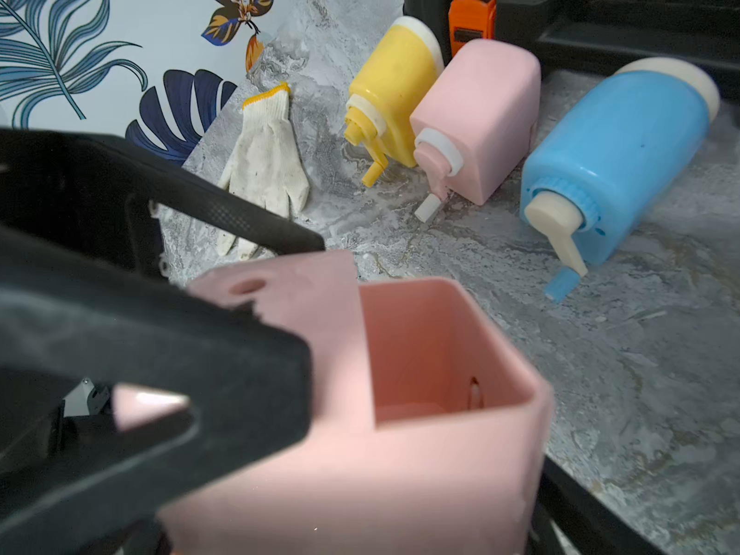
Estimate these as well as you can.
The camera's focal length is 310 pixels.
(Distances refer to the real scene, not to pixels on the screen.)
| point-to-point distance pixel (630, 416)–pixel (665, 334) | 1.9 inches |
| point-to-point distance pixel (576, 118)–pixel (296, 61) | 14.2 inches |
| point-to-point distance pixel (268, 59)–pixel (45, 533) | 19.8 inches |
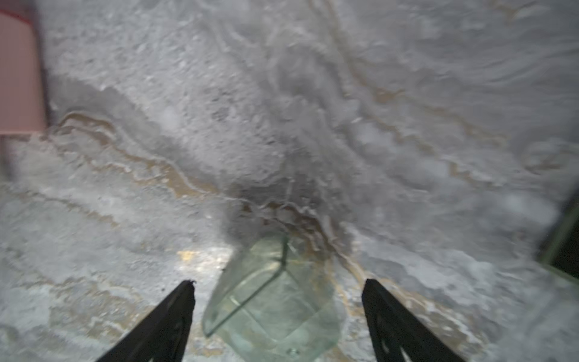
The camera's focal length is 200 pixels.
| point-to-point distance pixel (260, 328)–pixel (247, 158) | 4.0 inches |
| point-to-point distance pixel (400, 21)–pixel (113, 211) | 7.1 inches |
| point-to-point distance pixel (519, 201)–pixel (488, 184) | 0.7 inches |
